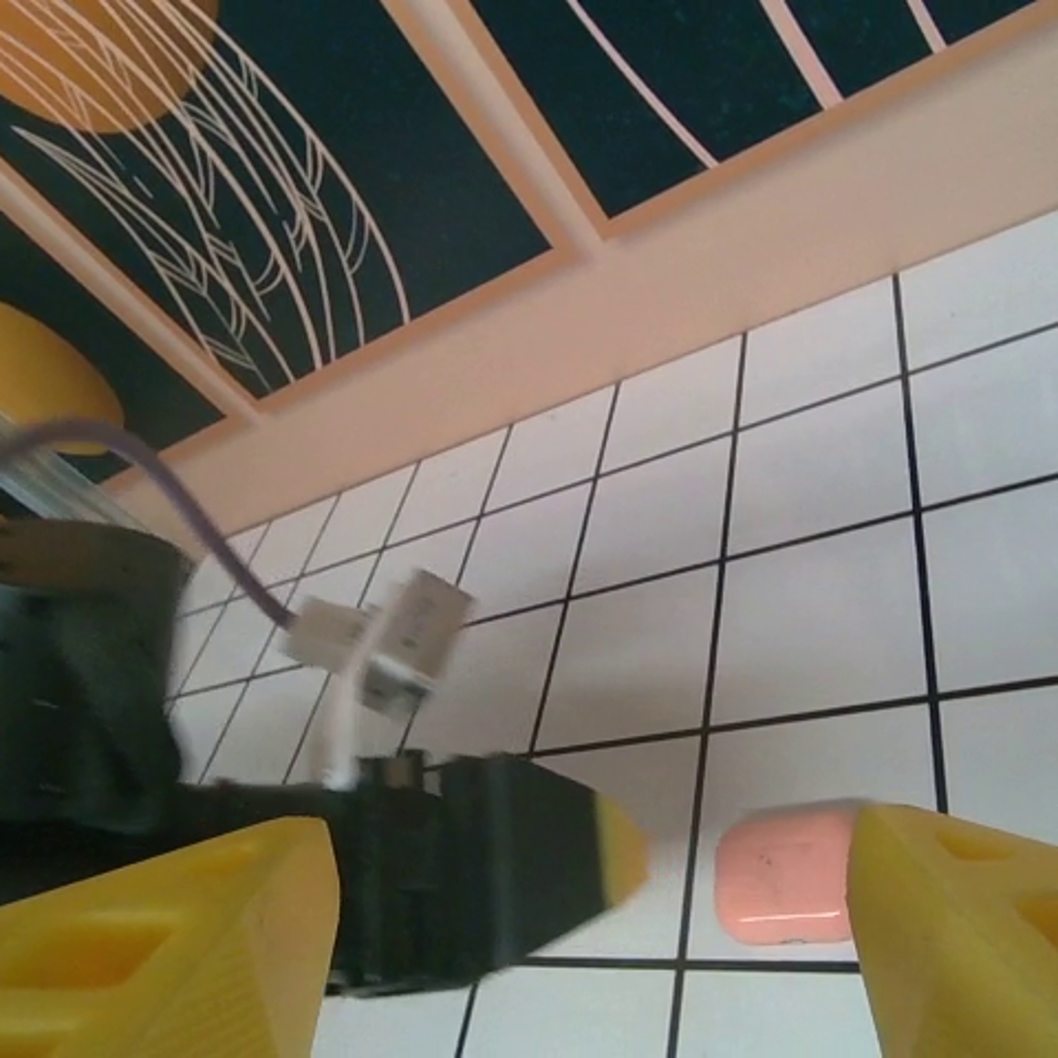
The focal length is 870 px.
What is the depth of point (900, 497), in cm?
41.5
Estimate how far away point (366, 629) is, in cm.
28.5
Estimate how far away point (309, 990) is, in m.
0.086
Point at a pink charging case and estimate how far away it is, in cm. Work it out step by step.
Position in the image: (781, 860)
Endpoints: (785, 810), (785, 942)
Apparent size = 942 - 810 = 132 px
Real size ≈ 4.6 cm
Depth = focal length × real size / apparent size = 870 × 4.6 / 132 = 30.3 cm
